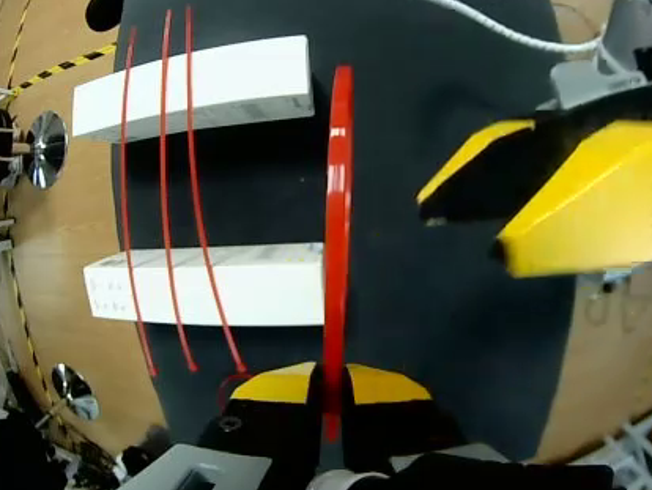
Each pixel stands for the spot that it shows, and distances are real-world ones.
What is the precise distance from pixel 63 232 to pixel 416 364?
1.585 metres

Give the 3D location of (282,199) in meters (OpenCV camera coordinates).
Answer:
(-0.053, -0.056, 0.407)

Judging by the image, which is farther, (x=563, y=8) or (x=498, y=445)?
(x=563, y=8)

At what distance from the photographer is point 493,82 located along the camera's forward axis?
1.224 ft

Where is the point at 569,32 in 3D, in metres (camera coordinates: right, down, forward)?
(1.166, -1.000, 1.030)

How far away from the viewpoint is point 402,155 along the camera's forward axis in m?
0.395

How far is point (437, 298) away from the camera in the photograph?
42.7 centimetres

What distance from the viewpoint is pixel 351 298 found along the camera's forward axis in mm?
428

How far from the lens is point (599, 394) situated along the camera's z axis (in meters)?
1.345

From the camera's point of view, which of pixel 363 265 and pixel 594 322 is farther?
pixel 594 322

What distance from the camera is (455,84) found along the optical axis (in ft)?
1.233

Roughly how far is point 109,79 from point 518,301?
602 mm

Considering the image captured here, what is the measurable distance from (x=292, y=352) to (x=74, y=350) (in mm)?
1620

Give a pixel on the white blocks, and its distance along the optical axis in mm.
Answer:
[218,92], 280 mm

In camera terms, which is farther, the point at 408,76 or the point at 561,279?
the point at 561,279

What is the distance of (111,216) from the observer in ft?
3.933

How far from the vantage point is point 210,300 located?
0.315 meters

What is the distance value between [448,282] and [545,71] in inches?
13.75

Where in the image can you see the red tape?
(336, 229)
